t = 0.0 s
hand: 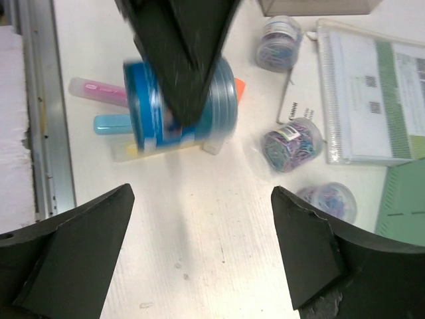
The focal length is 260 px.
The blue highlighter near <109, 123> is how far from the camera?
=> The blue highlighter near <109, 123> sits about 0.315 m away.
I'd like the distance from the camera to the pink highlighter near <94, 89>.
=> It's about 0.325 m away.
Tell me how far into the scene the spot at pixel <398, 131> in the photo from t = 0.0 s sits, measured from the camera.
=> It's roughly 0.406 m from the lens.
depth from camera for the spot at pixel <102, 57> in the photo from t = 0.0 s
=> The depth is 0.354 m.
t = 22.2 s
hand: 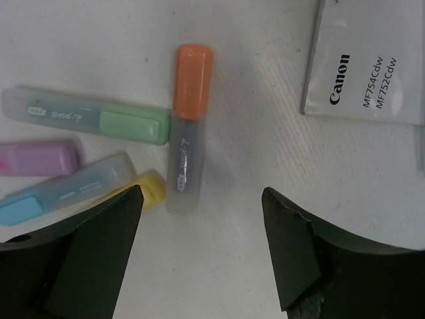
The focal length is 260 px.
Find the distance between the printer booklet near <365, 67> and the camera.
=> The camera is 0.157 m from the printer booklet near <365, 67>.
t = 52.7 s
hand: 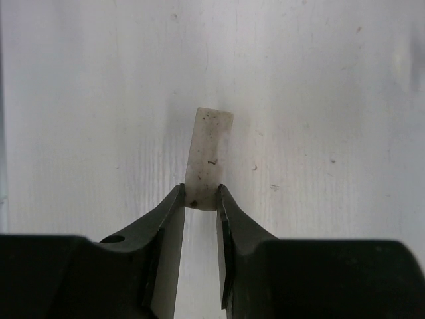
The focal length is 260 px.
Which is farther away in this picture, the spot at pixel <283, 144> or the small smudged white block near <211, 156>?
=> The spot at pixel <283, 144> sits farther back.
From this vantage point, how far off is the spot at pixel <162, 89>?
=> The depth is 0.194 m.
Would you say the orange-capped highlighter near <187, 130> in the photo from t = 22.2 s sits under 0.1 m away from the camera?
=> no
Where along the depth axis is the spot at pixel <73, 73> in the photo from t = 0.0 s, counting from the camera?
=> Looks like 0.340 m.
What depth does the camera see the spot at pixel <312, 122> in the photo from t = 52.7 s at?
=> Its depth is about 0.188 m.
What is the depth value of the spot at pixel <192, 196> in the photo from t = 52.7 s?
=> 0.141 m, roughly.
